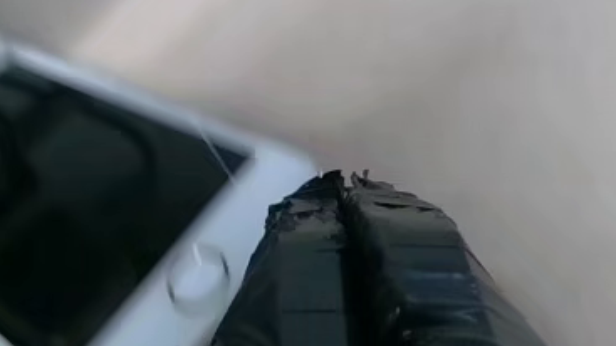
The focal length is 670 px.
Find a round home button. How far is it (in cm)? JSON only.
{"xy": [198, 279], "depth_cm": 10.6}
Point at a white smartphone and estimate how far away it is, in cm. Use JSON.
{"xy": [135, 257], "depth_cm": 11.2}
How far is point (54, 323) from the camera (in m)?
0.11
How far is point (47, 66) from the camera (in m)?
0.15
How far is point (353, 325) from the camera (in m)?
0.06
